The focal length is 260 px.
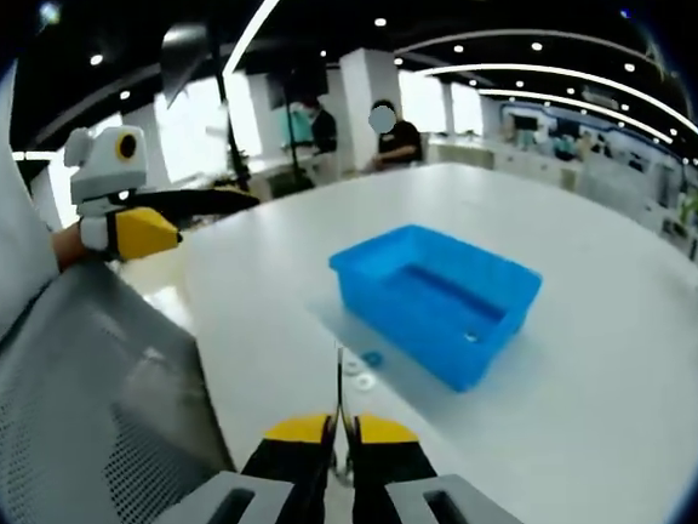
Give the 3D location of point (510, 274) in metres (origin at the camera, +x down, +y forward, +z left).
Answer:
(0.008, 0.204, -0.150)

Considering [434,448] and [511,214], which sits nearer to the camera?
[434,448]

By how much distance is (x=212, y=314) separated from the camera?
278 millimetres

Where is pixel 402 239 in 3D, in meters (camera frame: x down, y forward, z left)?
(-0.027, 0.298, -0.063)

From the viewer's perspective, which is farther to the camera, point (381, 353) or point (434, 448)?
point (381, 353)

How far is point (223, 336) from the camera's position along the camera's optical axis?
24.1cm

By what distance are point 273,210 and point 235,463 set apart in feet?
2.011

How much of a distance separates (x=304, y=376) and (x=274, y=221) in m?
0.441

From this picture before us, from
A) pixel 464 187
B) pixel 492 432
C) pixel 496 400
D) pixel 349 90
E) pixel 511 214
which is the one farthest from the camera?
pixel 349 90

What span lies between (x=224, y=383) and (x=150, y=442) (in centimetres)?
8.9

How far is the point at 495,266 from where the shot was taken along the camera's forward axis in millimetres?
217

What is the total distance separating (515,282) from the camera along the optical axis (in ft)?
0.658

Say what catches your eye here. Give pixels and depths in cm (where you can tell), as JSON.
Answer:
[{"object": "loose washers", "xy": [364, 381], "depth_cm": 18.1}, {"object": "tweezers", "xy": [339, 385]}]

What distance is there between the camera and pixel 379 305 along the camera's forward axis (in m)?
0.205

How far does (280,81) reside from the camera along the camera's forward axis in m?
1.468

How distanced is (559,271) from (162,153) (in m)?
4.434

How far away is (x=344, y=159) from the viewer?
435.6 cm

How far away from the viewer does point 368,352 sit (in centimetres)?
20.6
